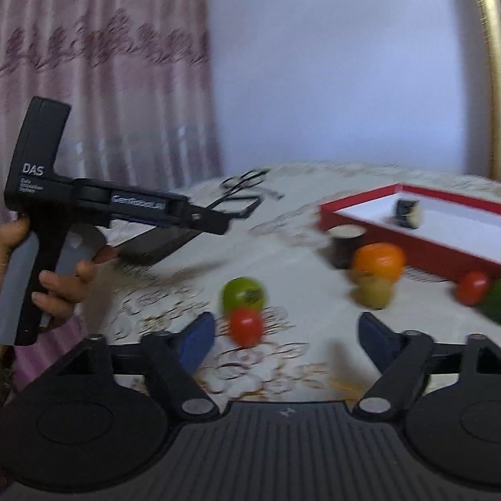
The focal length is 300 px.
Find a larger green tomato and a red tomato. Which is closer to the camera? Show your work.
Larger green tomato: at (244, 292), depth ~ 21.1 cm
Red tomato: at (246, 323), depth ~ 18.8 cm
Comparison: 18.8 < 21.1
Closer to the camera: red tomato
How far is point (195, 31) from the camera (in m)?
1.18
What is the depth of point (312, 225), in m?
0.40
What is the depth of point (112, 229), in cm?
47.2
